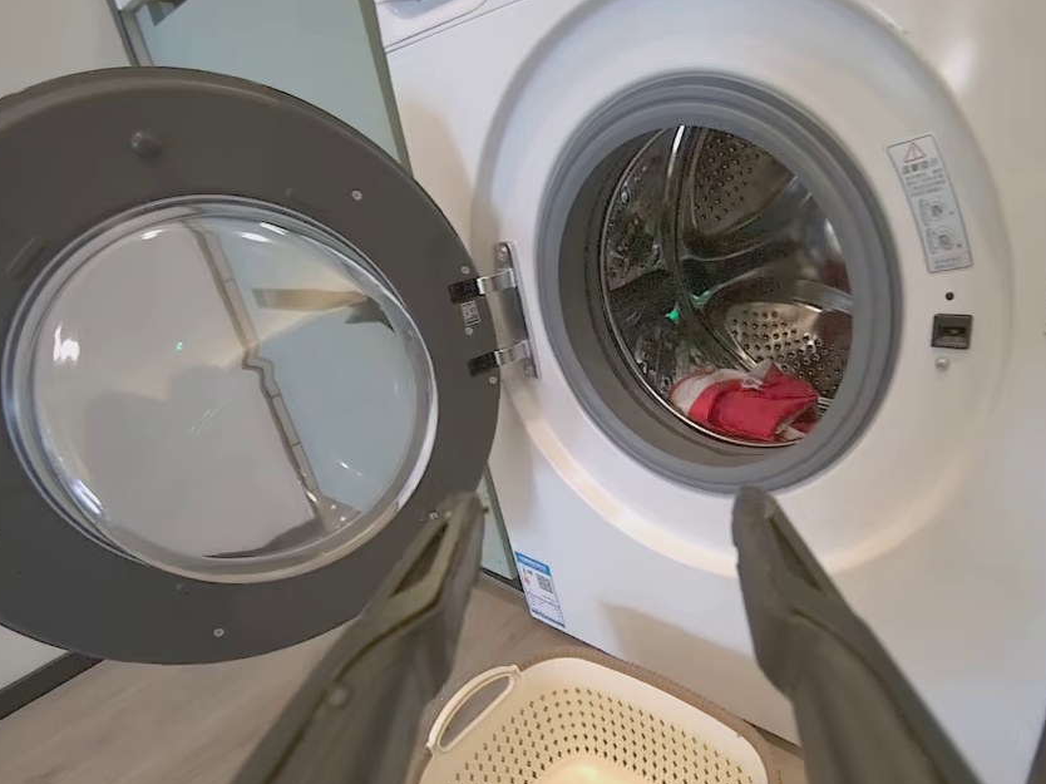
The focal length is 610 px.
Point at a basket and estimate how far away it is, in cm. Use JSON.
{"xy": [600, 768], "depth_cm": 64.9}
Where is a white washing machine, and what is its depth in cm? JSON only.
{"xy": [818, 162], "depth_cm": 38.3}
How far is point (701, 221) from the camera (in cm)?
78.2
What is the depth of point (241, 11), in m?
0.69
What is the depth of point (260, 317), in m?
0.47
